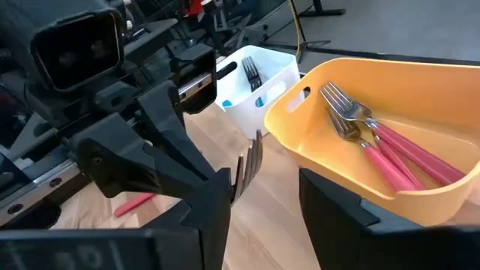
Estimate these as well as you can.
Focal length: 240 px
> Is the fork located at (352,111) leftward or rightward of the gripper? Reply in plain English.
That's right.
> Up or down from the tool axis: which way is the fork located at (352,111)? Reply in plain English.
In the gripper's frame, pointing straight at the fork located at (352,111) requires the gripper to move down.
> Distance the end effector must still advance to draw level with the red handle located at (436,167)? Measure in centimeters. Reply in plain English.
Around 10.3 cm to go.
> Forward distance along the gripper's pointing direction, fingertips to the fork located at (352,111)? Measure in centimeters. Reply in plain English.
21.0 cm forward.
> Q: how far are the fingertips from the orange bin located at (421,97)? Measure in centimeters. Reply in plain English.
Around 24.4 cm, I'd say.
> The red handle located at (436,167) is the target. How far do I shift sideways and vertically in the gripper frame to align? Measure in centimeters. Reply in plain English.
Move 16.7 cm to the right and 5.1 cm down.
